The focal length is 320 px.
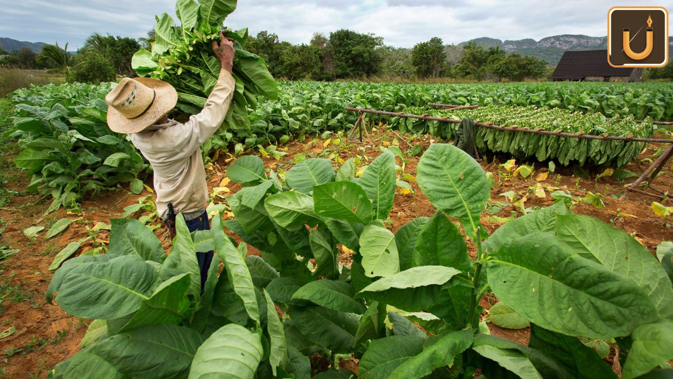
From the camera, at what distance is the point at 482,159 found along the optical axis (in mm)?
6801

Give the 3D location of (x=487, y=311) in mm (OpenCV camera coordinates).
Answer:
(1220, 982, 2570)

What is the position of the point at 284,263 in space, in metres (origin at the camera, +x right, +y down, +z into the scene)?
(-0.21, 0.29, 1.26)

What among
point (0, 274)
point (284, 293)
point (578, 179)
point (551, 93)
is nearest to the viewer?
point (284, 293)

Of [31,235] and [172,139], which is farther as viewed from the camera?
[31,235]

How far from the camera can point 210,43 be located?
238 cm

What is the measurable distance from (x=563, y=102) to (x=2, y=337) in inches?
558

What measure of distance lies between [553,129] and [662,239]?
2870mm

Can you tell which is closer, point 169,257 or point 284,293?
point 169,257

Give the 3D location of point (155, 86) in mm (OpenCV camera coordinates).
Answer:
(-1378, -785, 2432)

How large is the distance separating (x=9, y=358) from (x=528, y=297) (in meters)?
3.57

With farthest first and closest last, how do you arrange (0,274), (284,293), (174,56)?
(0,274), (174,56), (284,293)

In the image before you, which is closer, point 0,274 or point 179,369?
point 179,369

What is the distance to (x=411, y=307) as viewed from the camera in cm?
82

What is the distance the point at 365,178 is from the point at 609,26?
15.3 meters

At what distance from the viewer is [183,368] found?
71 cm

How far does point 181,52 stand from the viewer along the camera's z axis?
2.41 meters

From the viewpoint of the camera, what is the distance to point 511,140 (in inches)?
242

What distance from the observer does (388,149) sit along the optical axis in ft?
4.01

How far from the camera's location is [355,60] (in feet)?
151

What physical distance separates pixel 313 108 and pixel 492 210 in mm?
5698

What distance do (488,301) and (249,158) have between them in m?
2.48

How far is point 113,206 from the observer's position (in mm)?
5031
